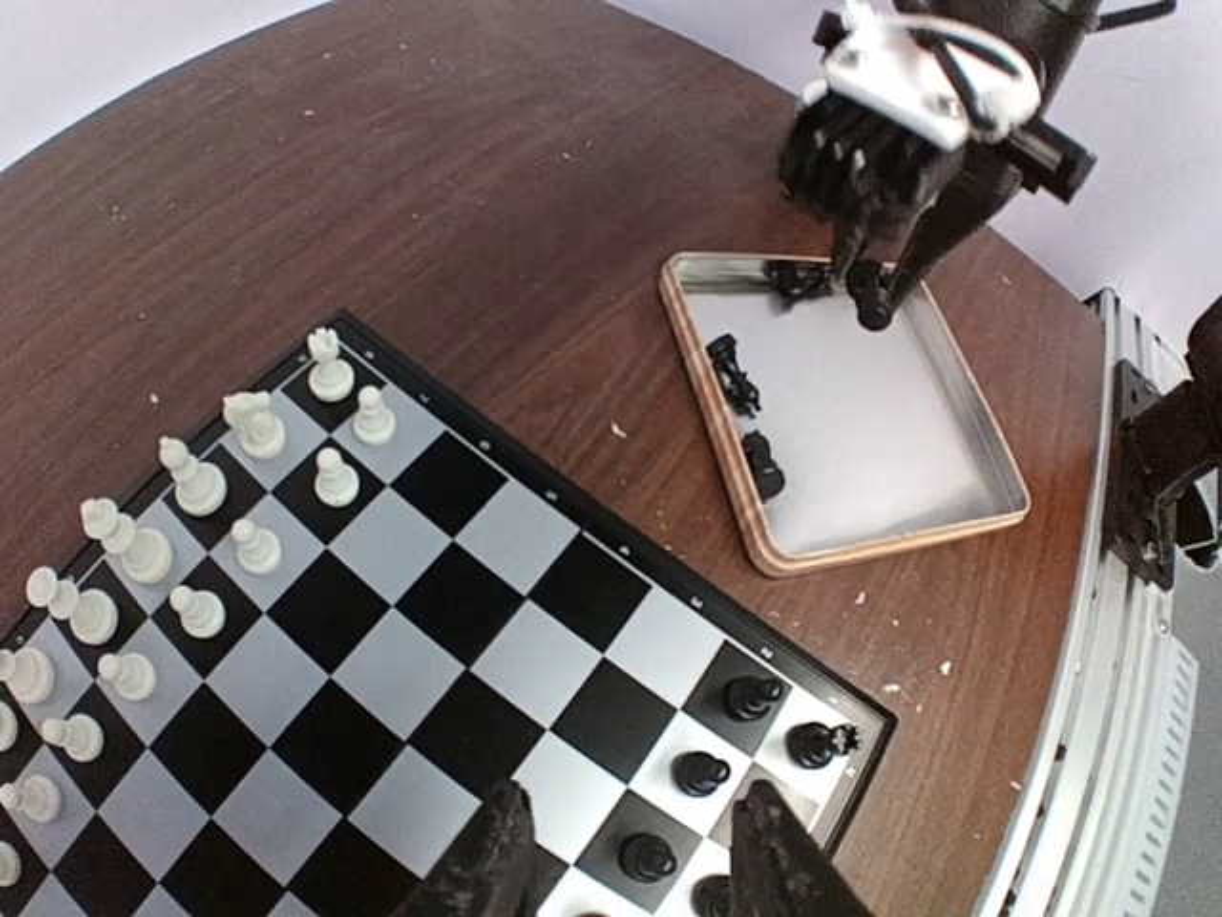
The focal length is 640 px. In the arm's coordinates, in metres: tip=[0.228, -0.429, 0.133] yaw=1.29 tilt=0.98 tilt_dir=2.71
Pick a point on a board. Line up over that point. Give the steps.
Board: at (464, 629)
Going straight down, the gripper lands at: (560, 815)
Offset right in the image ≈ -0.034 m
Offset up in the image ≈ 0.058 m
Image right, in the arm's axes = (cos(yaw), sin(yaw)) = (cos(1.29), sin(1.29)) = (0.277, 0.961)
Image up, in the arm's axes = (-sin(yaw), cos(yaw)) = (-0.961, 0.277)
Move = offset right × image right + offset up × image up = -0.034 × (0.277, 0.961) + 0.058 × (-0.961, 0.277) = (-0.065, -0.017) m
Target = tip + move = (0.228, -0.429) + (-0.065, -0.017) = (0.163, -0.446) m
Length of the move = √((-0.065)² + (-0.017)²) = 0.067 m
Lined up before the move (within 0.02 m)? 0.067 ≥ 0.02, so no
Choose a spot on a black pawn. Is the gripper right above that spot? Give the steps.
Black pawn: at (697, 772)
Going straight down, the gripper lands at: (560, 815)
Offset right in the image ≈ 0.043 m
Offset up in the image ≈ 0.014 m
Image right, in the arm's axes = (cos(yaw), sin(yaw)) = (cos(1.29), sin(1.29)) = (0.277, 0.961)
Image up, in the arm's axes = (-sin(yaw), cos(yaw)) = (-0.961, 0.277)
Move = offset right × image right + offset up × image up = 0.043 × (0.277, 0.961) + 0.014 × (-0.961, 0.277) = (-0.002, 0.045) m
Target = tip + move = (0.228, -0.429) + (-0.002, 0.045) = (0.226, -0.384) m
Length of the move = √((-0.002)² + 0.045²) = 0.045 m
Lined up (within 0.02 m)? 0.045 ≥ 0.02, so no
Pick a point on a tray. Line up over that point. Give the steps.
Tray: at (881, 428)
Going straight down, the gripper lands at: (560, 815)
Offset right in the image ≈ 0.153 m
Offset up in the image ≈ 0.177 m
Image right, in the arm's axes = (cos(yaw), sin(yaw)) = (cos(1.29), sin(1.29)) = (0.277, 0.961)
Image up, in the arm's axes = (-sin(yaw), cos(yaw)) = (-0.961, 0.277)
Move = offset right × image right + offset up × image up = 0.153 × (0.277, 0.961) + 0.177 × (-0.961, 0.277) = (-0.128, 0.196) m
Target = tip + move = (0.228, -0.429) + (-0.128, 0.196) = (0.100, -0.233) m
Length of the move = √((-0.128)² + 0.196²) = 0.234 m
Lined up before the move (within 0.02 m)? 0.234 ≥ 0.02, so no
